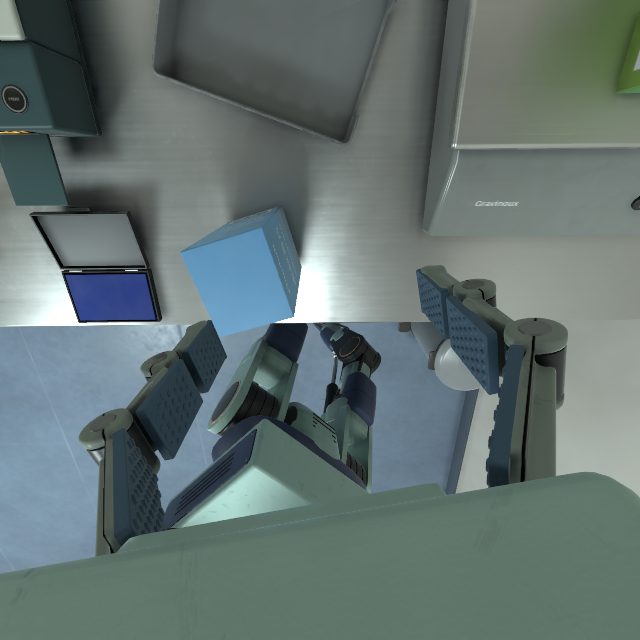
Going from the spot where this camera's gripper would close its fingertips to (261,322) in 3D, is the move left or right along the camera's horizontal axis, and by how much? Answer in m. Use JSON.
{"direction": "left", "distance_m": 0.049}

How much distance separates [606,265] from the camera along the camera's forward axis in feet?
1.439

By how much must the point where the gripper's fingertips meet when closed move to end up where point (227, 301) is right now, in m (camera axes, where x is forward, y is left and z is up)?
(0.113, 0.076, 0.018)

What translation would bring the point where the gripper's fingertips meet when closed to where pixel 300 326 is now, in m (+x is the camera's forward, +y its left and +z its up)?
(0.609, 0.043, -0.013)

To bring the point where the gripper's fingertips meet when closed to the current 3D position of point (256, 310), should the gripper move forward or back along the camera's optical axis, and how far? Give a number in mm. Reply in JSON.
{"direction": "forward", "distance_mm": 116}

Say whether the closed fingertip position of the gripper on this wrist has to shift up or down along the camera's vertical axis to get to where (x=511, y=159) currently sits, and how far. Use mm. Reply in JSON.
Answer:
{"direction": "up", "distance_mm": 150}

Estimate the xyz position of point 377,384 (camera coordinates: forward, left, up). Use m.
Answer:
(1.610, -0.276, -0.309)

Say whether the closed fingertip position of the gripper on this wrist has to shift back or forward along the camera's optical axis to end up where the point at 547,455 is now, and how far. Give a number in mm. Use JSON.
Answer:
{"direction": "back", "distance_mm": 100}

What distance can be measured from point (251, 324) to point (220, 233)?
3.52 inches

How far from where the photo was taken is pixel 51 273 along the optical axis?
43.6 cm

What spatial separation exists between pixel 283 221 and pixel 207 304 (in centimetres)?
14.8

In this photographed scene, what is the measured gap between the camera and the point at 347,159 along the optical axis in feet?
1.260

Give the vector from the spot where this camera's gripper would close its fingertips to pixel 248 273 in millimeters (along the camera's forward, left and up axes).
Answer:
(103, 56, 40)

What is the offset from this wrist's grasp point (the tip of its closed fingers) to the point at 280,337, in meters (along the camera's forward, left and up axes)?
(0.544, 0.082, -0.035)

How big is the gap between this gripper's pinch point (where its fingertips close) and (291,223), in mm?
273

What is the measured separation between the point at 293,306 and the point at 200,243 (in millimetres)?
93

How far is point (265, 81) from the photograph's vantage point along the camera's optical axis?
1.146ft

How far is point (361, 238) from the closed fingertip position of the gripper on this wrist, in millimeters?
277

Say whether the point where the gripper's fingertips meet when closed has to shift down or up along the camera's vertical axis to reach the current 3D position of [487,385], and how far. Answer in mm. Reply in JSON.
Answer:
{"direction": "down", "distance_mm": 20}

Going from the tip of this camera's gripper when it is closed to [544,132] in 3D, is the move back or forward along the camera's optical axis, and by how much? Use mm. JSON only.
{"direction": "forward", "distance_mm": 112}
